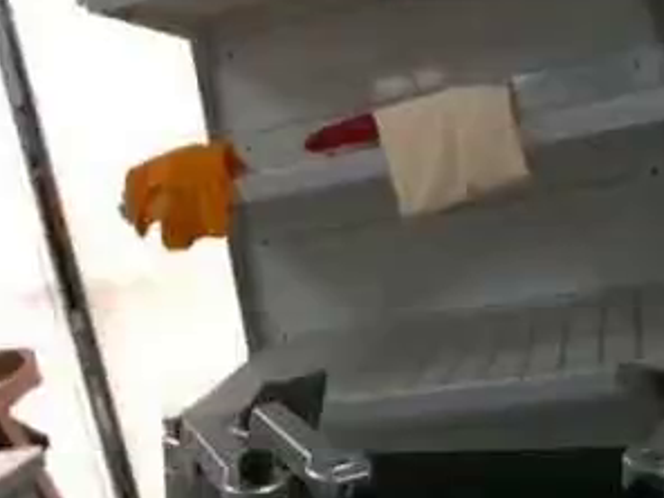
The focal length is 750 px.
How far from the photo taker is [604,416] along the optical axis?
4.442 ft

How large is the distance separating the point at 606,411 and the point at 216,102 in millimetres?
1002

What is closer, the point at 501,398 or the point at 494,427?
the point at 501,398

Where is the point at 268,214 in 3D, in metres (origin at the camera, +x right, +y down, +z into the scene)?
(-0.125, -0.072, 1.572)

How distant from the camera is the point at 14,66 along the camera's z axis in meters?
2.07

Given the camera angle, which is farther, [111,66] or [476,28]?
[111,66]

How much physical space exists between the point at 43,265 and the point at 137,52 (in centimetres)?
67.3

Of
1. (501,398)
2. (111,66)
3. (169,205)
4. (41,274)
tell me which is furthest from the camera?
(41,274)

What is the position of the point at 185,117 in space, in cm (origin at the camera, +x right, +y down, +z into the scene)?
(-34.8, -32.0, 188.5)

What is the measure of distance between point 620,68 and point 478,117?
44.9cm

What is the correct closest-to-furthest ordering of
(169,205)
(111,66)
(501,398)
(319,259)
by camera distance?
(501,398), (169,205), (319,259), (111,66)

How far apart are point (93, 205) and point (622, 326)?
1.43 m

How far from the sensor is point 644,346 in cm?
105.6

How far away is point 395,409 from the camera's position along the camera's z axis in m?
1.14

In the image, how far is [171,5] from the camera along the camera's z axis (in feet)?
4.40

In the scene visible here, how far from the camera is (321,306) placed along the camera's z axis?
156.8 cm

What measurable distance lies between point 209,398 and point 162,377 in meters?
0.74

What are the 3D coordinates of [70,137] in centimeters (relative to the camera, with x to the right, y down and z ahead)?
(-66.5, -28.9, 205.4)

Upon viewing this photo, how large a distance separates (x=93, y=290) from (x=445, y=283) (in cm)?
108.1

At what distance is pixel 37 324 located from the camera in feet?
7.39

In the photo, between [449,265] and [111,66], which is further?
[111,66]

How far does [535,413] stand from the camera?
1407 mm

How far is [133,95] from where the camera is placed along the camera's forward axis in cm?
194.9
